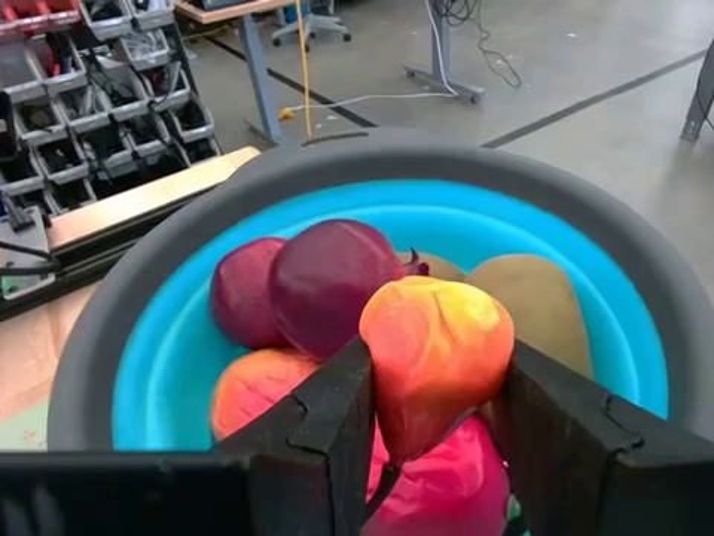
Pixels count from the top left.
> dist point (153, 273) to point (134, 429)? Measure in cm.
Approximately 6.1 centimeters.
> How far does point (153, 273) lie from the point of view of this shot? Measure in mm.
Approximately 188 millimeters.
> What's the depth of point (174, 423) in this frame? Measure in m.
Approximately 0.168 meters.
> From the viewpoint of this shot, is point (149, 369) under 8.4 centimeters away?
No.
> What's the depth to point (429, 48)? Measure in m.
Approximately 3.675 meters.
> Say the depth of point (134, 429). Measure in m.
Approximately 0.152 meters.
